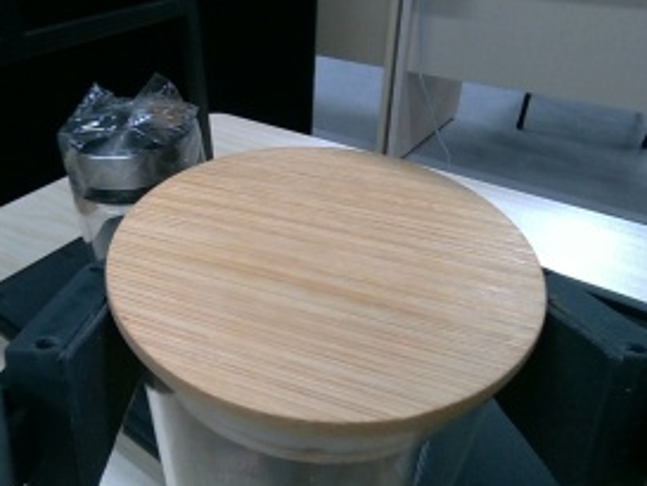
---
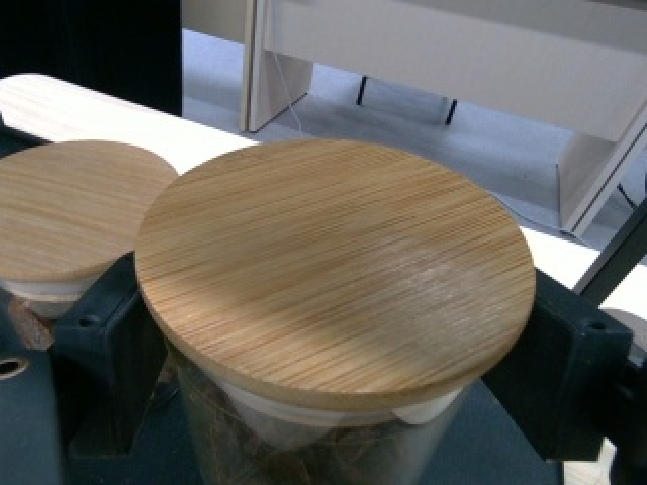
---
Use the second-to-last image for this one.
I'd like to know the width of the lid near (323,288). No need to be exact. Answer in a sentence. The lid near (323,288) is approximately 5 cm in width.
